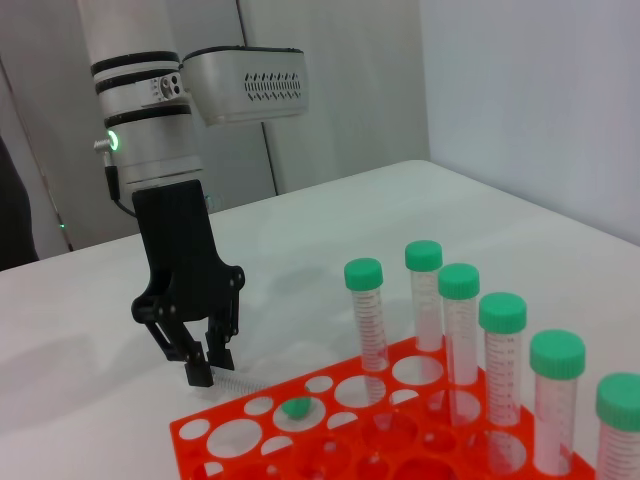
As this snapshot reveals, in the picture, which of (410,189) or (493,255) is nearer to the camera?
(493,255)

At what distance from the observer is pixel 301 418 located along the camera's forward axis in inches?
16.19

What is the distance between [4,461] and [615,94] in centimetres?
57.3

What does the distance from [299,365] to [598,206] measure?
35.2 cm

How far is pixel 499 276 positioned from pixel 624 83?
202 millimetres

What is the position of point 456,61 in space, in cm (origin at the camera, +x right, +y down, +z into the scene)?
(16.0, -22.4, 75.4)

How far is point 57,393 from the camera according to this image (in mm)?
475

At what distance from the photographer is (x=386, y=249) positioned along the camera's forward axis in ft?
2.081

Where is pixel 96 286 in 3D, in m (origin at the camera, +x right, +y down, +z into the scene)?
(-0.242, 0.047, 0.640)

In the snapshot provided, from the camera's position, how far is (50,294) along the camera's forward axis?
63.6 centimetres

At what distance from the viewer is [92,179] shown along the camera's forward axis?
6.995 feet

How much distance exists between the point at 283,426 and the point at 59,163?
76.39 inches

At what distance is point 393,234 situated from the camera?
2.185 ft

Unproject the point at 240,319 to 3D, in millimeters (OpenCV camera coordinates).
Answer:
(-77, 69, 541)

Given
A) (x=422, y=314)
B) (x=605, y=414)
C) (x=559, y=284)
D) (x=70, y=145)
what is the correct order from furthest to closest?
1. (x=70, y=145)
2. (x=559, y=284)
3. (x=422, y=314)
4. (x=605, y=414)

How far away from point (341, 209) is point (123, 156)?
15.87 inches

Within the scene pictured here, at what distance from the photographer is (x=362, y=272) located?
33.3 centimetres

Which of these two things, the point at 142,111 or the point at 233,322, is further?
the point at 233,322

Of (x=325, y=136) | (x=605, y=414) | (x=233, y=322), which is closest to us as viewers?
(x=605, y=414)

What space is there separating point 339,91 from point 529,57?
0.931 m

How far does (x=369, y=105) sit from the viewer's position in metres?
1.413

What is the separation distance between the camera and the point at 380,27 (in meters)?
1.263

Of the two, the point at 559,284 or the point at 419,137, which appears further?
the point at 419,137
